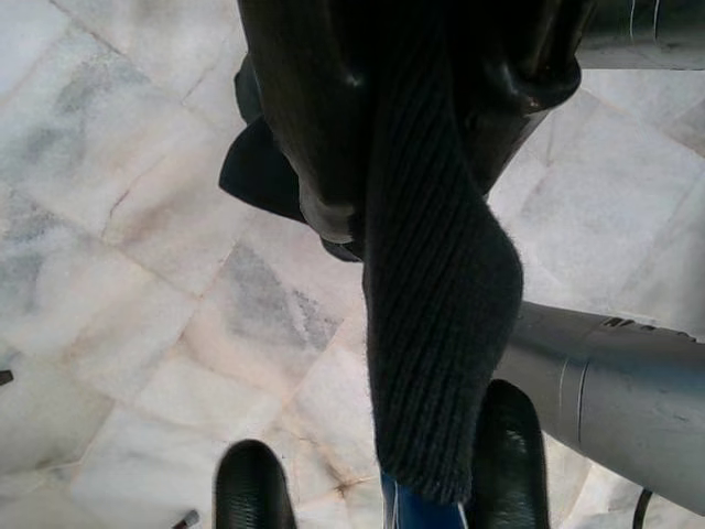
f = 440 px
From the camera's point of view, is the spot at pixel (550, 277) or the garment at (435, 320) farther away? the spot at pixel (550, 277)
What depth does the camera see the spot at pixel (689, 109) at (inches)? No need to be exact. 31 in
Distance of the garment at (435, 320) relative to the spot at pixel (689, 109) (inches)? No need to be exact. 39 in
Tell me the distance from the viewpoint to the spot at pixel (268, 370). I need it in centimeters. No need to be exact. 83 cm
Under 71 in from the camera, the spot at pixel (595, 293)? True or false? true
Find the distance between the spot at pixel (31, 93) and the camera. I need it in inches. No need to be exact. 26 in
